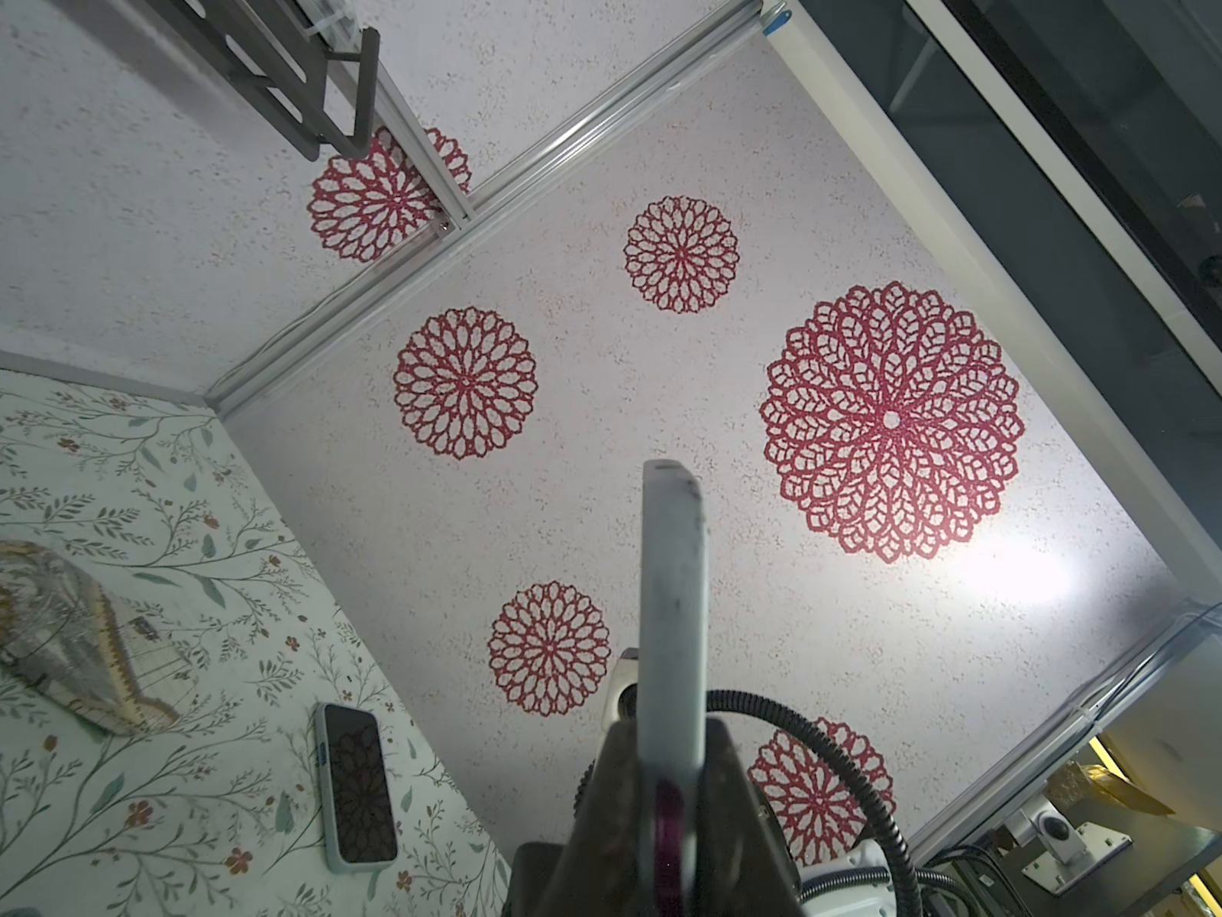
The true width of the phone at (361, 845) is 6.4 centimetres.
